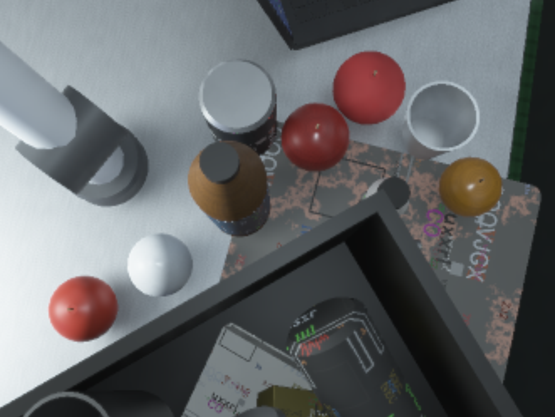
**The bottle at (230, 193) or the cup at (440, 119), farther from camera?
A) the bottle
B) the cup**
B)

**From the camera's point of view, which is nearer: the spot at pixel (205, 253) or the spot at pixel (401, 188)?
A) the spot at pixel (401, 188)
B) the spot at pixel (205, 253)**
A)

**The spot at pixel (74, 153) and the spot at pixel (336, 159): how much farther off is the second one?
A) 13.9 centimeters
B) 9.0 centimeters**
B)

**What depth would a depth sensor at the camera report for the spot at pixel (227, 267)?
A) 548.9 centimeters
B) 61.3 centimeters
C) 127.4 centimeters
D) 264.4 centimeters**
B)

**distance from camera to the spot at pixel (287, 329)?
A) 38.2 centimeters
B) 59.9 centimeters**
B)

